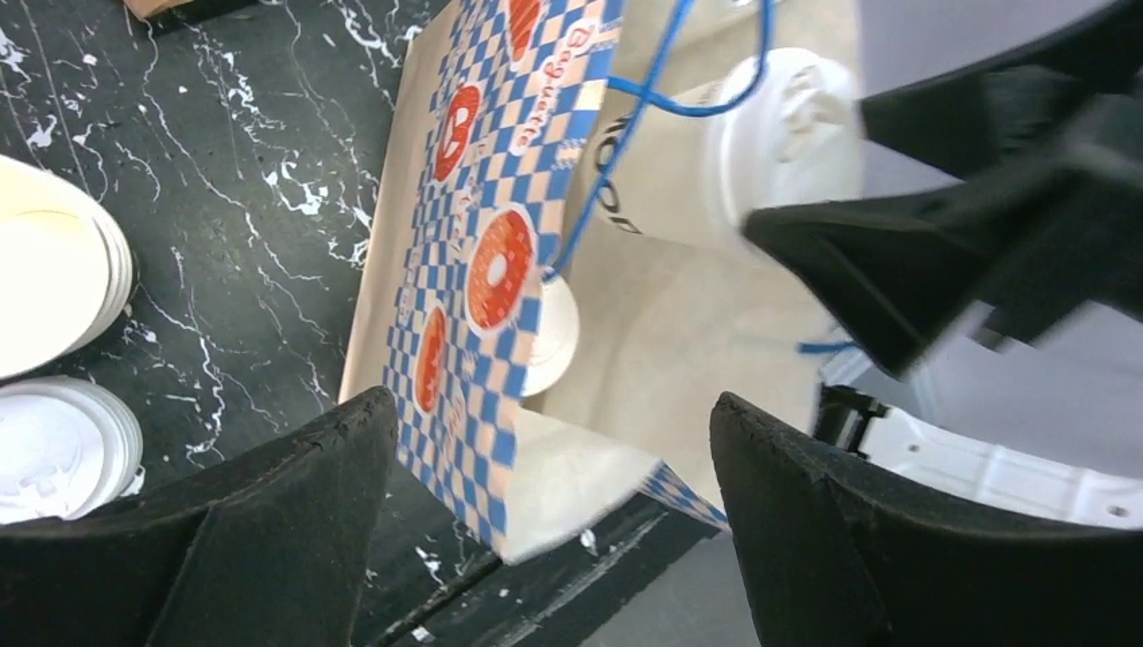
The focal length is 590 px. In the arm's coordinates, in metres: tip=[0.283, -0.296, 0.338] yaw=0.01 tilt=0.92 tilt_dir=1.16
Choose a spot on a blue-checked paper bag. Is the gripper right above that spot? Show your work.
Blue-checked paper bag: at (462, 370)
Spot straight below the gripper: (443, 361)
Offset right in the image ≈ 0.004 m
Offset up in the image ≈ -0.002 m
Image right, in the arm's axes = (cos(yaw), sin(yaw)) = (cos(0.01), sin(0.01)) = (1.000, 0.010)
Image up, in the arm's axes = (-sin(yaw), cos(yaw)) = (-0.010, 1.000)
Move = offset right × image right + offset up × image up = 0.004 × (1.000, 0.010) + (-0.002) × (-0.010, 1.000) = (0.004, -0.002) m
Target = tip + move = (0.283, -0.296) + (0.004, -0.002) = (0.287, -0.298) m
Distance to move = √(0.004² + (-0.002)²) = 0.004 m
Lined up (within 0.02 m)? 0.004 < 0.02, so yes
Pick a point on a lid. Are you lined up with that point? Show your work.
Lid: at (53, 252)
Spot straight below the gripper: (443, 361)
Offset right in the image ≈ -0.138 m
Offset up in the image ≈ 0.043 m
Image right, in the arm's axes = (cos(yaw), sin(yaw)) = (cos(0.01), sin(0.01)) = (1.000, 0.010)
Image up, in the arm's axes = (-sin(yaw), cos(yaw)) = (-0.010, 1.000)
Move = offset right × image right + offset up × image up = -0.138 × (1.000, 0.010) + 0.043 × (-0.010, 1.000) = (-0.138, 0.042) m
Target = tip + move = (0.283, -0.296) + (-0.138, 0.042) = (0.145, -0.254) m
Distance to move = √((-0.138)² + 0.042²) = 0.144 m
Lined up (within 0.02 m)? 0.144 ≥ 0.02, so no
